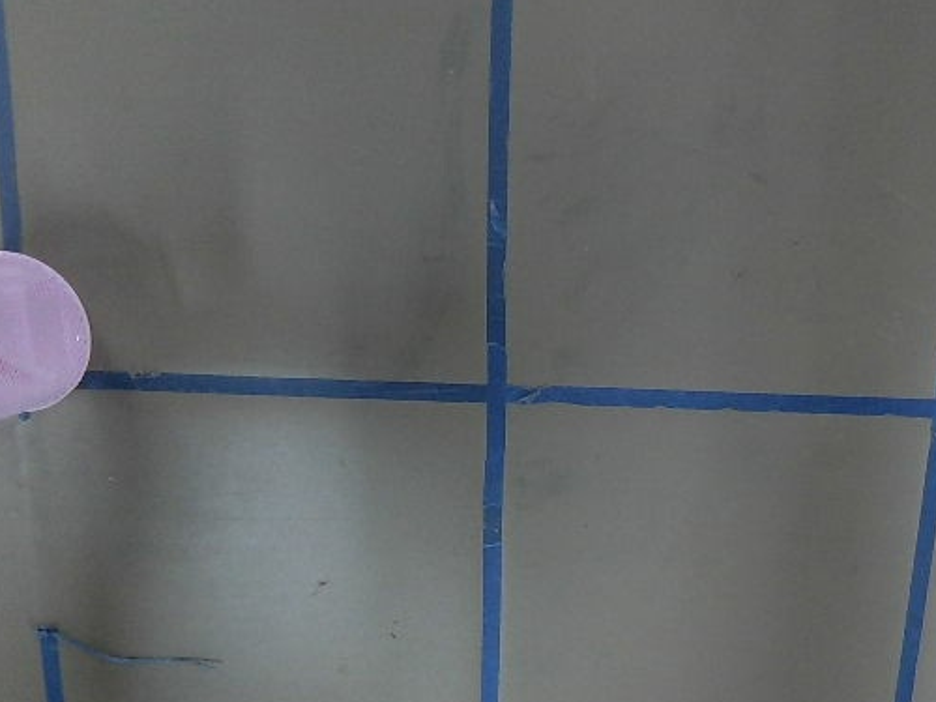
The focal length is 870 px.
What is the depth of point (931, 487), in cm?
47.5
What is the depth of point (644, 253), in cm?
44.5
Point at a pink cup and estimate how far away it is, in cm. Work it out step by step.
Position in the image: (36, 313)
Edges: (39, 263), (39, 409)
Span in pixels = 409 - 263 = 146 px
Real span ≈ 7.3 cm
Depth = focal length × real span / span in pixels = 870 × 7.3 / 146 = 43.5 cm
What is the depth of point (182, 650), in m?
0.49
